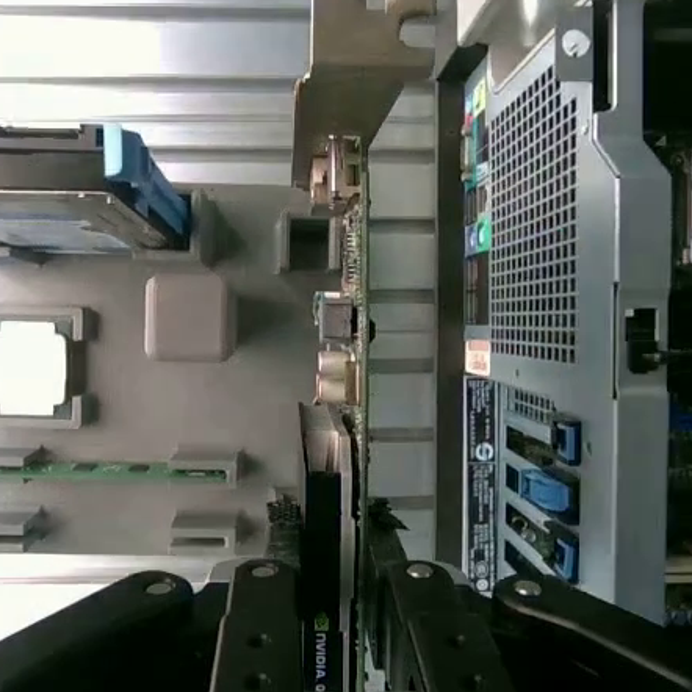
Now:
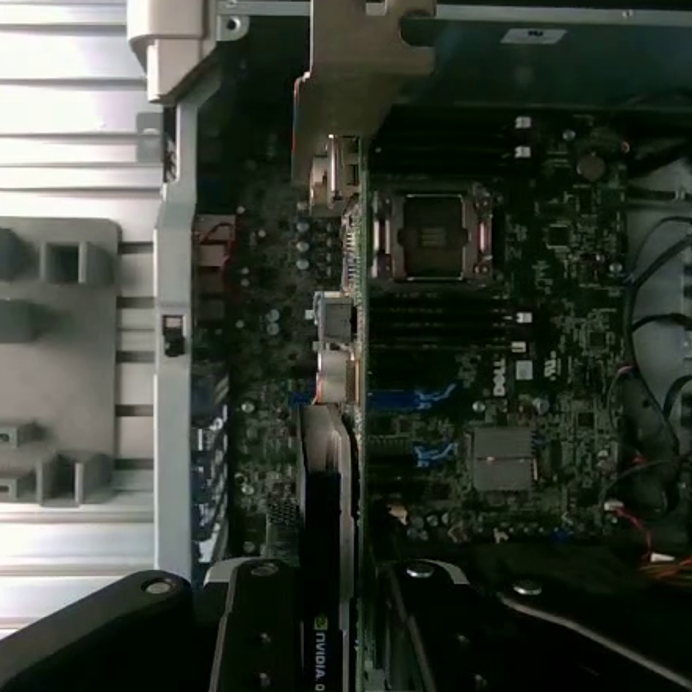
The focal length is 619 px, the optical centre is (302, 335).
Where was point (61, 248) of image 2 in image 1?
[298, 224]
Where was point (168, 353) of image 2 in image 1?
[635, 367]
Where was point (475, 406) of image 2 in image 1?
out of view
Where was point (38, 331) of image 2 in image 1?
[245, 334]
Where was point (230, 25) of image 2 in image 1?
out of view
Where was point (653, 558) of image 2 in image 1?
out of view
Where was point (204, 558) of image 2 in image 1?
hidden
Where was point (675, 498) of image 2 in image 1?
out of view
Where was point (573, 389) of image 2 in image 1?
out of view
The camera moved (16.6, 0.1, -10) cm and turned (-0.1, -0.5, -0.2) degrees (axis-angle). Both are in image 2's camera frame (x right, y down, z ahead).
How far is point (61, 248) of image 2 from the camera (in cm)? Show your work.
In image 1: (298, 224)
Lens distortion: small
Corrected for the turn = (298, 224) rotated by (0.1, 0.5, 0.2) degrees = (304, 223)
Disparity in x = 304 − 61 = 243 px
Pixels from centre = 304 − 302 = 2 px
Depth = (focal length × move right − pixels from centre × move ahead) / disparity = (619 × 16.6 − 2 × (-10)) / 243 = (10275.4 − (-20)) / 243 = 10295.4 / 243 = 42.4 cm
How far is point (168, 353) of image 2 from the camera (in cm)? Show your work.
In image 1: (635, 367)
Lens distortion: small
Corrected for the turn = (635, 367) rotated by (0.1, 0.5, 0.2) degrees = (642, 367)
Disparity in x = 642 − 168 = 474 px
Pixels from centre = 642 − 302 = 340 px
Depth = (focal length × move right − pixels from centre × move ahead) / disparity = (619 × 16.6 − 340 × (-10)) / 474 = (10275.4 − (-3400)) / 474 = 13675.4 / 474 = 28.9 cm
